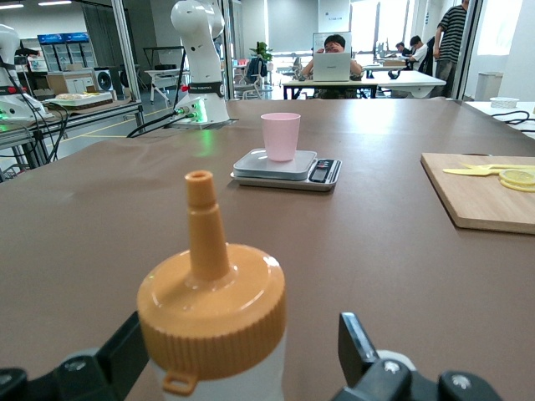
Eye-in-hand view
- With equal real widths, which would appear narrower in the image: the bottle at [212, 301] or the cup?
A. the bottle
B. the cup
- B
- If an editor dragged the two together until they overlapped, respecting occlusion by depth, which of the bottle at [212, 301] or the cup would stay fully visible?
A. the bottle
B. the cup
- A
